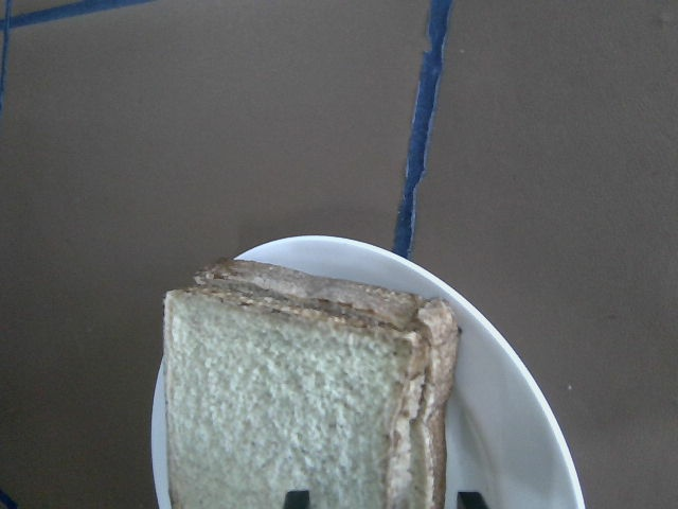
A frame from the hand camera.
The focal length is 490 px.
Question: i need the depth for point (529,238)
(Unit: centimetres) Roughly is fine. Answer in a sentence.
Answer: The distance from the camera to point (529,238) is 19 cm.

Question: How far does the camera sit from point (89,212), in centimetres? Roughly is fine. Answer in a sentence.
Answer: Along the camera's viewing axis, point (89,212) is 34 cm out.

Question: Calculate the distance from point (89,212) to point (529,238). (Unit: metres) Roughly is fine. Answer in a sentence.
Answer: Going straight from point (89,212) to point (529,238) covers 0.30 m.

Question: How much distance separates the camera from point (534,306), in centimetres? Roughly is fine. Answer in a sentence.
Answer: From where the picture was taken, point (534,306) is about 18 cm away.

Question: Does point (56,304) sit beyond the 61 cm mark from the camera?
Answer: No

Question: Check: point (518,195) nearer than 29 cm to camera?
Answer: Yes

